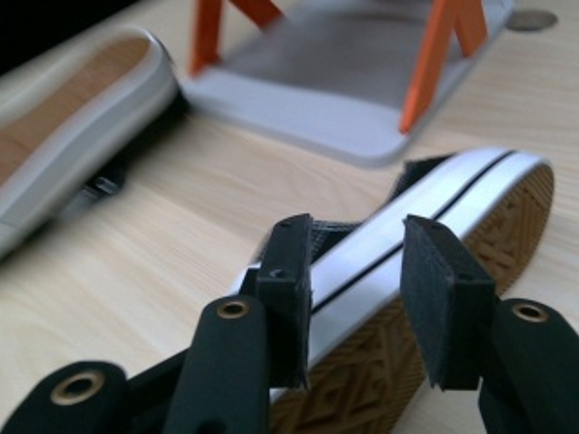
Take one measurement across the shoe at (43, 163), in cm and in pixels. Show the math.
Real size ≈ 6.4 cm
Edge pixels: (11, 122), (70, 196)
Size in pixels = √((70 - 11)² + (196 - 122)²) = 95 px
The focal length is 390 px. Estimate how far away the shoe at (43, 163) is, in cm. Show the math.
Depth = focal length · real size / size in pixels = 390 · 6.4 / 95 = 26.3 cm
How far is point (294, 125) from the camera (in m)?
0.308
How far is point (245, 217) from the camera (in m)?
0.267
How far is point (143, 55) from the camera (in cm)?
28.8
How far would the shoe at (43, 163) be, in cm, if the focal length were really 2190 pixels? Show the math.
Depth = focal length · real size / size in pixels = 2190 · 6.4 / 95 = 147.5 cm
